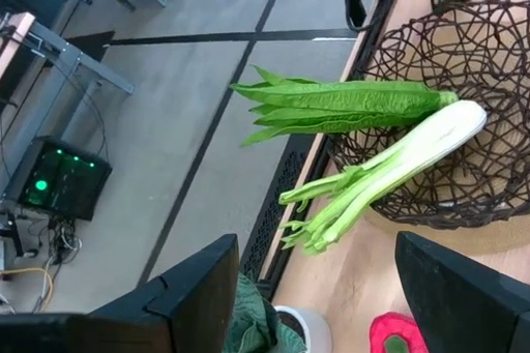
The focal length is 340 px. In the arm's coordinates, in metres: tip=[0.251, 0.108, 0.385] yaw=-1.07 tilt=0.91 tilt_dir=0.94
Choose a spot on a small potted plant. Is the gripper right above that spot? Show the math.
Small potted plant: pixel (261, 331)
Spot straight below the gripper: (444, 324)
Offset right in the picture ≈ -0.186 m
Offset up in the picture ≈ -0.010 m
Picture right, in the arm's axes = (cos(yaw), sin(yaw)) = (cos(-1.07), sin(-1.07)) = (0.480, -0.877)
Picture up, in the arm's axes = (-sin(yaw), cos(yaw)) = (0.877, 0.480)
Move = offset right × picture right + offset up × picture up = -0.186 × (0.480, -0.877) + (-0.010) × (0.877, 0.480) = (-0.098, 0.158) m
Goal = tip + move = (0.251, 0.108) + (-0.098, 0.158) = (0.153, 0.266) m
Length of the move = √((-0.098)² + 0.158²) = 0.186 m
Lined up (within 0.02 m)? 0.186 ≥ 0.02, so no
